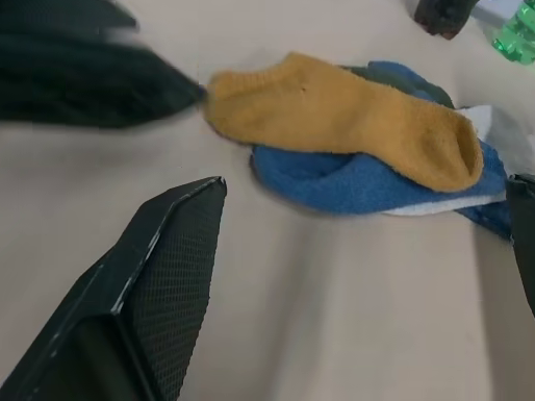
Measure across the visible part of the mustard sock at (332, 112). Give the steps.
True size ~ 16.8 cm
Edges: (211, 82), (480, 150)
Apparent size = sqrt((480 - 211)**2 + (150 - 82)**2) = 277 px
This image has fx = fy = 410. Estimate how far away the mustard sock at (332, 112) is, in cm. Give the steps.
Distance = focal length * true size / apparent size = 410 * 16.8 / 277 = 24.9 cm
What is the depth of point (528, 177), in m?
0.092
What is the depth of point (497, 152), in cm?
28.7
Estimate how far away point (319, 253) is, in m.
0.202
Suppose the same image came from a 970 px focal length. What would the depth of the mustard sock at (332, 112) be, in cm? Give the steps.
Distance = focal length * true size / apparent size = 970 * 16.8 / 277 = 58.8 cm
